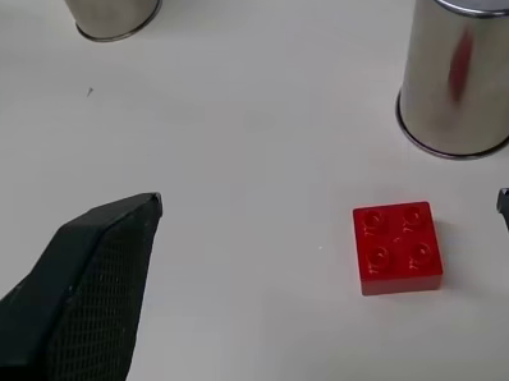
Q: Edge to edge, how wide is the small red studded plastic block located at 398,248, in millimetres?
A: 30 mm
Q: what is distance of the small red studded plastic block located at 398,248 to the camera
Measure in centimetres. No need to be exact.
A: 19 cm
